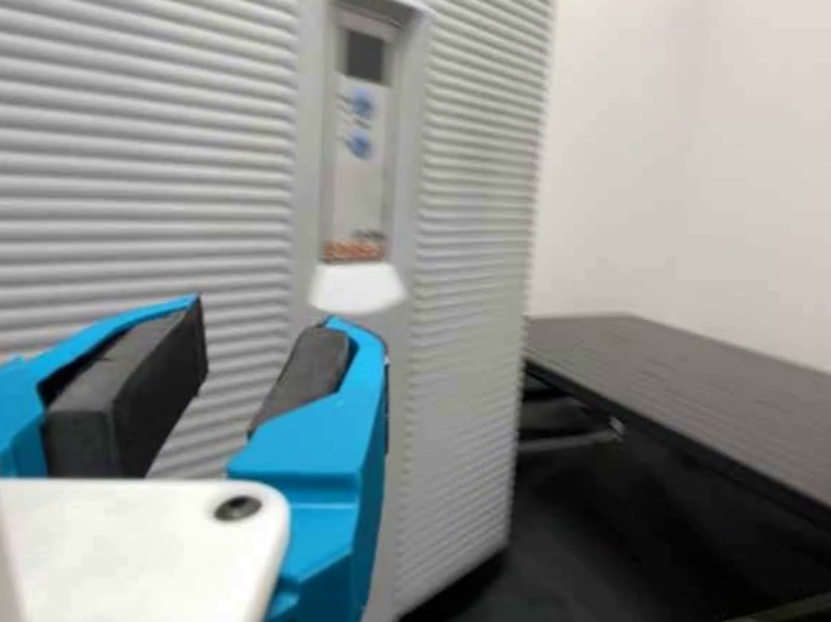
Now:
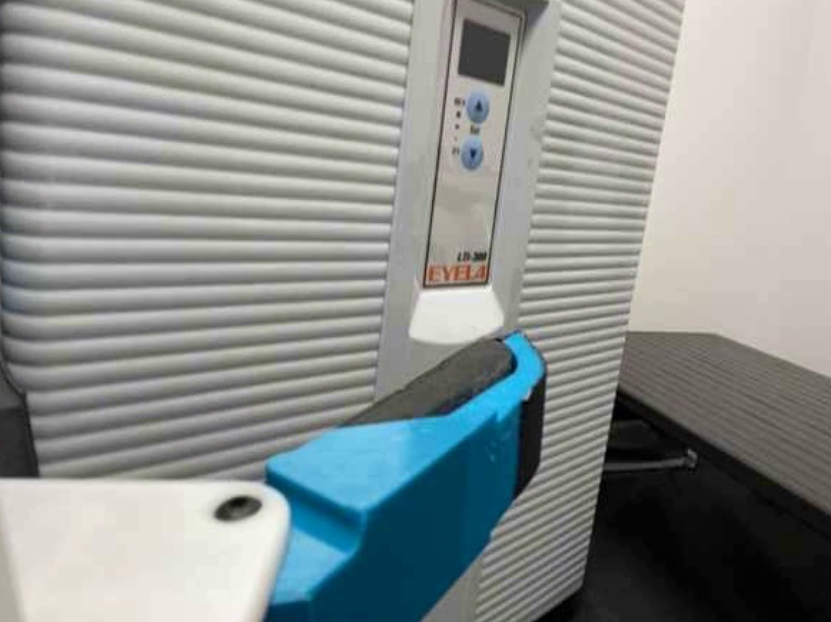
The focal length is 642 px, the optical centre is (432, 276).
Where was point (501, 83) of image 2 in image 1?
[384, 83]
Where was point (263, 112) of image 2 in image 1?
[163, 110]
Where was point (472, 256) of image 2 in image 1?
[369, 235]
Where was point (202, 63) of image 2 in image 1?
[104, 69]
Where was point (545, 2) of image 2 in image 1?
[418, 12]
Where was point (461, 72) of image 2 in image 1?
[346, 74]
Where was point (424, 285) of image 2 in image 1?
[324, 262]
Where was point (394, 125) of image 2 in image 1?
[286, 120]
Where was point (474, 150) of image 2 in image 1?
[363, 142]
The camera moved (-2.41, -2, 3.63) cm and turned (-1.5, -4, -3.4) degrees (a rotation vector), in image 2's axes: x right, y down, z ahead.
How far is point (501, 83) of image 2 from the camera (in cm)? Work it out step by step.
Match in image 1: (384, 83)
Lens distortion: small
With the camera's turn undone = (384, 83) rotated by (1.5, 4, 3.4) degrees = (441, 64)
Parallax in x = 441 - 501 = -60 px
Pixels from centre = 441 - 432 = 9 px
Depth = (focal length * move right - pixels from centre * move ahead) / parallax = (642 * (-2.41) - 9 * 3.63) / (-60) = (-1547.22 - 32.67) / (-60) = -1579.89 / (-60) = 26.3 cm
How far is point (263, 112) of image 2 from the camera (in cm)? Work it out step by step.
Match in image 1: (163, 110)
Lens distortion: small
With the camera's turn undone = (163, 110) rotated by (1.5, 4, 3.4) degrees = (223, 82)
Parallax in x = 223 - 263 = -40 px
Pixels from centre = 223 - 432 = -209 px
Depth = (focal length * move right - pixels from centre * move ahead) / parallax = (642 * (-2.41) - (-209) * 3.63) / (-40) = (-1547.22 - (-758.67)) / (-40) = -788.55 / (-40) = 19.7 cm
